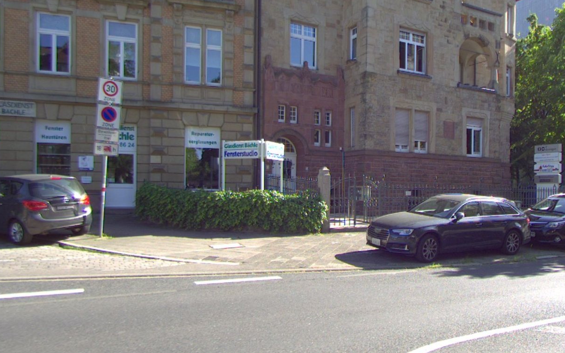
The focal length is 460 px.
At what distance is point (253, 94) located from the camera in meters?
19.7

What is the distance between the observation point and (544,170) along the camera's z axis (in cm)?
2033

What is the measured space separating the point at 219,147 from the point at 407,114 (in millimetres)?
8618

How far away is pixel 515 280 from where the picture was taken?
7358 millimetres

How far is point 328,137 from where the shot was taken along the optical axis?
2121cm

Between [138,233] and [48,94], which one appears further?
[48,94]

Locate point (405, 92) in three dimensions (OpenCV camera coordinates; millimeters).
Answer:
(5584, -3687, 20559)

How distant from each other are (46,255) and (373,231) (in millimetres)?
6791

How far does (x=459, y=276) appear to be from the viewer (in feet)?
25.8

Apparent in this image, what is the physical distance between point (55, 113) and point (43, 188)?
7535 mm

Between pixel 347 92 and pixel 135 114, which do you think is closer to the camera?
pixel 135 114

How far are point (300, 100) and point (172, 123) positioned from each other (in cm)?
548

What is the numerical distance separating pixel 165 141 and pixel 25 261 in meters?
10.2

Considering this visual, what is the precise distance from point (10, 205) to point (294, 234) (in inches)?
269

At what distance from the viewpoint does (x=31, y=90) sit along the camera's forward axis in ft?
58.7

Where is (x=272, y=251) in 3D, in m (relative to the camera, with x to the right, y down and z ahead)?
(-0.20, 1.60, 10.27)

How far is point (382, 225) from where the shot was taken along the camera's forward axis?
34.5 feet

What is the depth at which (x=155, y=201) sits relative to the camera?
599 inches

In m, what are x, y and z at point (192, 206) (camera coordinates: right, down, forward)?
(-2.64, 0.86, 14.20)

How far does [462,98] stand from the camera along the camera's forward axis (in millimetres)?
22101

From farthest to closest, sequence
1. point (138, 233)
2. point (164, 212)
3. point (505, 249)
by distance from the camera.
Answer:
point (164, 212) > point (138, 233) > point (505, 249)

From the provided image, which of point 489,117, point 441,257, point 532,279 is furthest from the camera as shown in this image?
point 489,117

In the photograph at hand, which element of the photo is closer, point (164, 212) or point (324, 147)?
point (164, 212)
